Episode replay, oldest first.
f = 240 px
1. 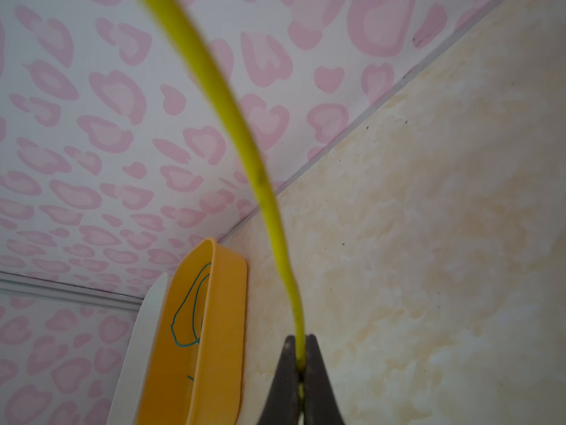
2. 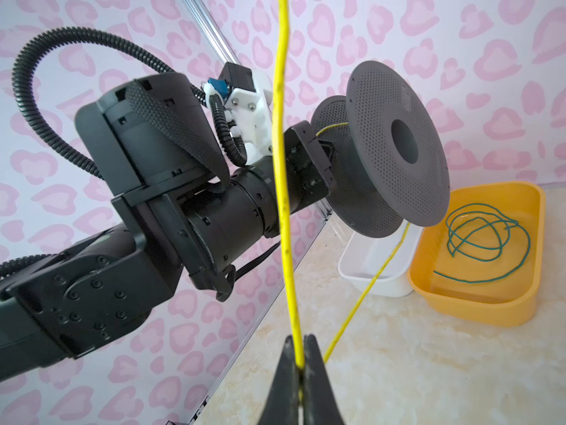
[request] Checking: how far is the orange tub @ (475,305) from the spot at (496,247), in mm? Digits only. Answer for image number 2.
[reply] 163
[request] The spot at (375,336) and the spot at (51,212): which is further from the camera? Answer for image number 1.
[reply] spot at (51,212)
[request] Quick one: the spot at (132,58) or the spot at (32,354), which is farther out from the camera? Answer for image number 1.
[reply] spot at (32,354)
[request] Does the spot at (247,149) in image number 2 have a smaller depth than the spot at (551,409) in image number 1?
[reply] nope
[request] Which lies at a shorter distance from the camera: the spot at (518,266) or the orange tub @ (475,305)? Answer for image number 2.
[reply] orange tub @ (475,305)
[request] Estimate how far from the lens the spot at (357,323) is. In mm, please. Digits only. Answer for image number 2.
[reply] 460
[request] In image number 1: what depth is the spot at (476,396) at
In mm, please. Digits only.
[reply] 131
